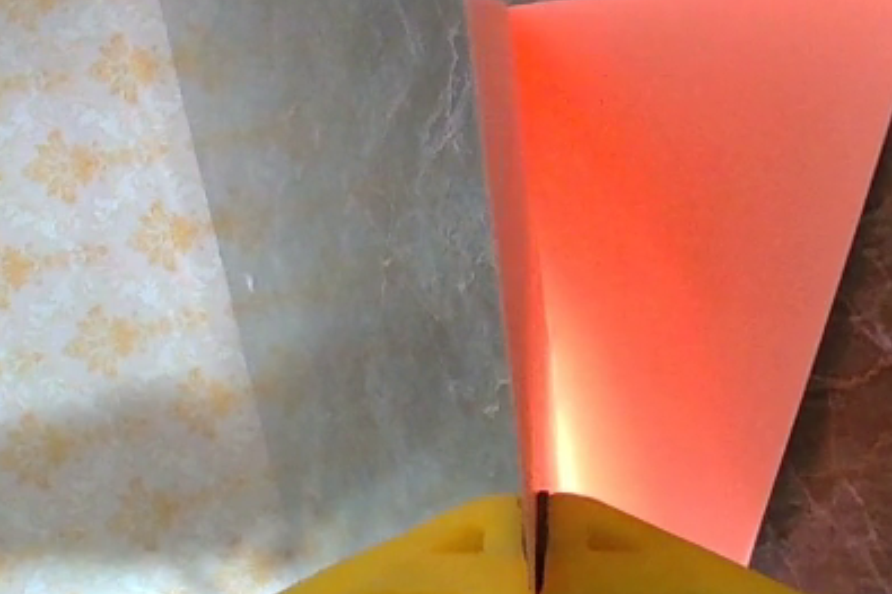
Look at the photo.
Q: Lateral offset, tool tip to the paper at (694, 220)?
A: right 0.8 inches
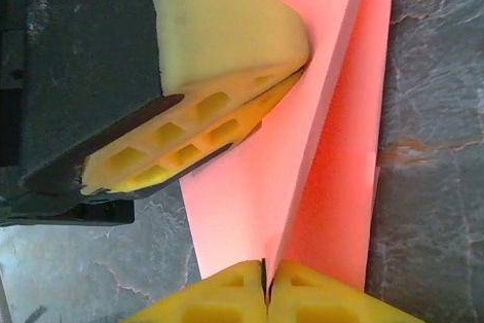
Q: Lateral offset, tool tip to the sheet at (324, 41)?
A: right 0.5 inches
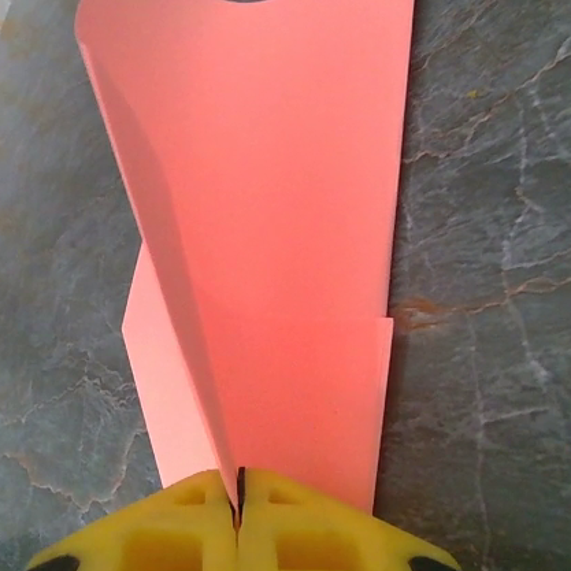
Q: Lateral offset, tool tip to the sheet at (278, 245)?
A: right 0.3 inches
